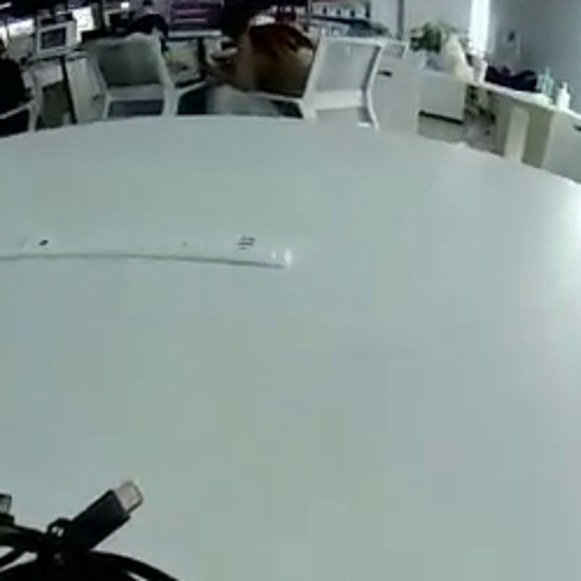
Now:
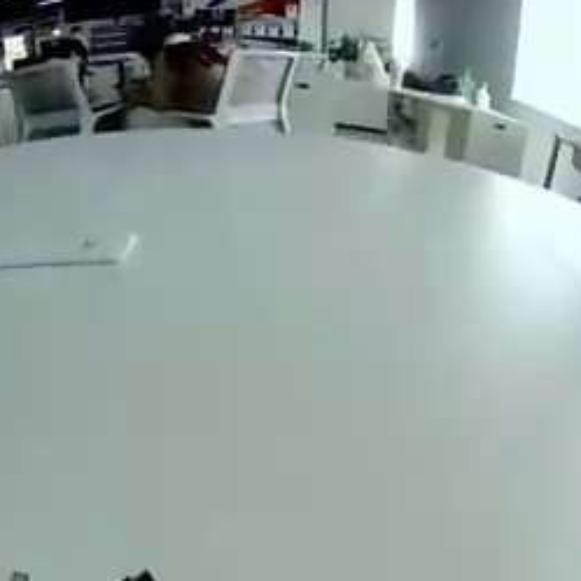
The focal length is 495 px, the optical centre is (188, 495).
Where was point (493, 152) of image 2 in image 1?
[572, 155]
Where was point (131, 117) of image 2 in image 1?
[216, 96]
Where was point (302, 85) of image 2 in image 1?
[385, 73]
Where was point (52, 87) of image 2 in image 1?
[135, 61]
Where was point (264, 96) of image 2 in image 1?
[350, 83]
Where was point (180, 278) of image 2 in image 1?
[352, 293]
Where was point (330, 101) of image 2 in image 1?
[411, 90]
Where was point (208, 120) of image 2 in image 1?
[296, 104]
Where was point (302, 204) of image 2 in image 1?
[439, 219]
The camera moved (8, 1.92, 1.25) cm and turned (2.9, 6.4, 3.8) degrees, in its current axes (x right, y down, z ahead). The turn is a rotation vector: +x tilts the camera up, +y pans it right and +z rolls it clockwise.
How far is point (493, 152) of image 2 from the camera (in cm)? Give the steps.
Match in image 1: (572, 155)
Lens distortion: too large to triangulate
Depth: about 199.2 cm
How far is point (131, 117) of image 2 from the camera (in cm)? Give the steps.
Match in image 1: (216, 96)
Lens distortion: too large to triangulate
Depth: about 193.2 cm
